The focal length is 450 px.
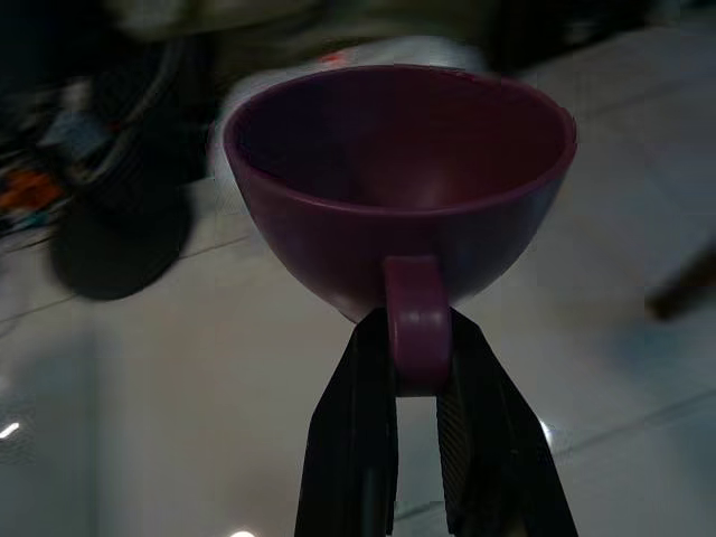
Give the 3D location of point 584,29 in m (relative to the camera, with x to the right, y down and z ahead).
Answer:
(0.523, -0.539, 1.055)

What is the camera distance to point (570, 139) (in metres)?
0.108

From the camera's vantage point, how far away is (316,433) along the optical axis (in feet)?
0.234

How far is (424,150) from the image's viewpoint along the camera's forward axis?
0.165m

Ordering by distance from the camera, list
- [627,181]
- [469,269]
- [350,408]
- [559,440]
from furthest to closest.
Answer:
1. [627,181]
2. [559,440]
3. [469,269]
4. [350,408]

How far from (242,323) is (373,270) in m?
0.800

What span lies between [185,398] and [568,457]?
2.106 ft

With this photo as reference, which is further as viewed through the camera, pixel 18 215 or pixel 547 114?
pixel 18 215

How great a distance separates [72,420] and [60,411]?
30mm

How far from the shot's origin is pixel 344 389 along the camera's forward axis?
77mm

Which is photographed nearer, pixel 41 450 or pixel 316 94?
pixel 316 94

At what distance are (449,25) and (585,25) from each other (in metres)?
0.462

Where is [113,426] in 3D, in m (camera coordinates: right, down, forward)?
(-0.440, 0.295, 0.817)

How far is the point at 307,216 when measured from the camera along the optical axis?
3.54 inches

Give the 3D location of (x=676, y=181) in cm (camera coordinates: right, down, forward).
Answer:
(62.3, -15.8, 89.3)

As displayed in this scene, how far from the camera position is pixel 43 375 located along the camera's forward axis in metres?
0.865

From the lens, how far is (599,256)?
85.1 centimetres

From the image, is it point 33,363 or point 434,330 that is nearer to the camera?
point 434,330

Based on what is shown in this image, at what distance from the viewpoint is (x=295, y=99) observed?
0.148 metres

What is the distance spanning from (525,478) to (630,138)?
1.086 m

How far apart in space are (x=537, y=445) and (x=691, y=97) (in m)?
1.212

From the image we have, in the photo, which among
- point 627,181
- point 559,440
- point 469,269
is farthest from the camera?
point 627,181

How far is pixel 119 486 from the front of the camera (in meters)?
0.787
